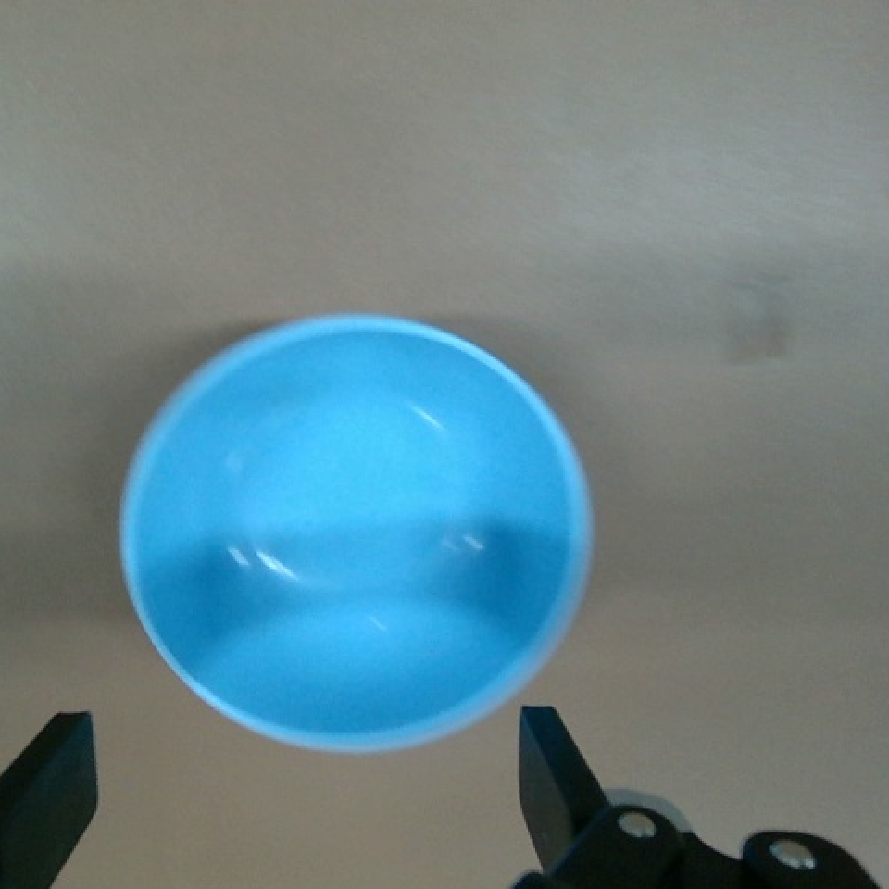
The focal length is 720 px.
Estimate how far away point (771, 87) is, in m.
0.236
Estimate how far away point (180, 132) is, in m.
0.230
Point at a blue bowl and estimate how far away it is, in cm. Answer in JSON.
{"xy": [356, 532], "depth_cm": 26.5}
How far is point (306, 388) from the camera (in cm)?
23.6
